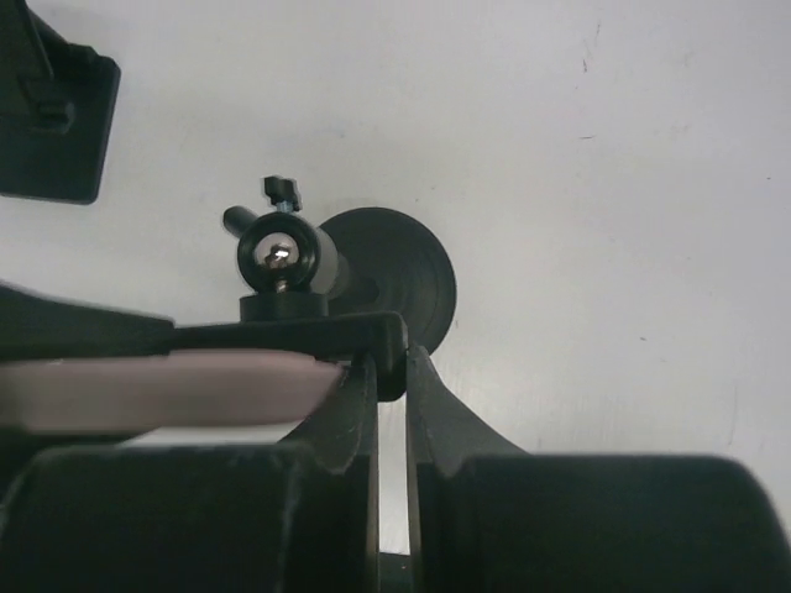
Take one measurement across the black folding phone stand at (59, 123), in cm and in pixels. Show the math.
Real size ≈ 11.0 cm
Endpoints: (59, 36), (59, 200)
Apparent size = 200 - 36 = 164 px
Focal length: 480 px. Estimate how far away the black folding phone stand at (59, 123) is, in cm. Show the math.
Distance from the camera = focal length × real size / apparent size = 480 × 11.0 / 164 = 32.2 cm
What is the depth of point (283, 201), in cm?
18.0
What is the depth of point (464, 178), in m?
0.389
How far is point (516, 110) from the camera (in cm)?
40.6
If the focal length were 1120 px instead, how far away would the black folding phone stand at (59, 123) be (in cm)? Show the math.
Distance from the camera = focal length × real size / apparent size = 1120 × 11.0 / 164 = 75.1 cm
